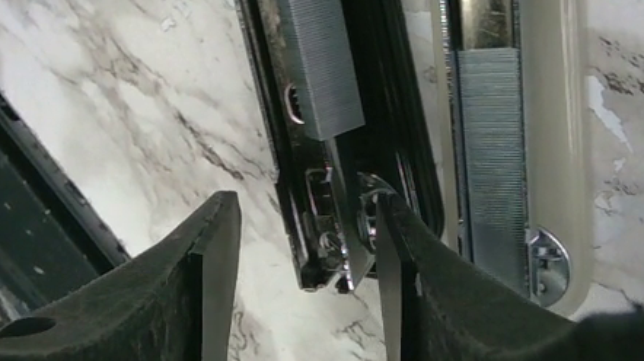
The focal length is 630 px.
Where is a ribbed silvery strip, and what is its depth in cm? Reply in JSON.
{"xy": [309, 2], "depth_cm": 14.0}
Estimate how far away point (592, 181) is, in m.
0.16
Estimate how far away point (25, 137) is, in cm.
25.8
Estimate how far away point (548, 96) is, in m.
0.15
